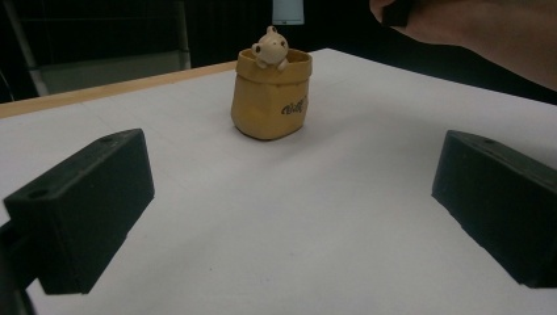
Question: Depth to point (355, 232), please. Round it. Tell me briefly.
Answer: Depth: 0.20 metres.

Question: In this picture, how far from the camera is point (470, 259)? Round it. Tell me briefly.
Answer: 0.19 metres from the camera.

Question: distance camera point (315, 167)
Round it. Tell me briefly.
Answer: Around 0.26 metres.

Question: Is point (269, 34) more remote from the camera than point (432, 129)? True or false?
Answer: False

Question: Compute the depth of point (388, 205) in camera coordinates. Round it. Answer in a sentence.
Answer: Point (388, 205) sits about 0.23 metres away.

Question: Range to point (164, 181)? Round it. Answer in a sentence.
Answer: It's about 0.23 metres away.

